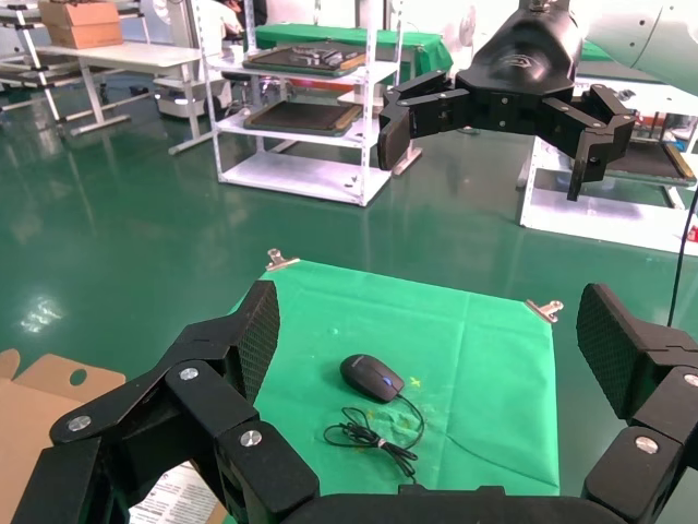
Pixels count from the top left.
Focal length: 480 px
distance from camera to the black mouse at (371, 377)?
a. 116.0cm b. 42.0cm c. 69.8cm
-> c
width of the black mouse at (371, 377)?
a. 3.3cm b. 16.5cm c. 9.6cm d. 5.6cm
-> d
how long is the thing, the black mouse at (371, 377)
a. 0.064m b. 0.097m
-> b
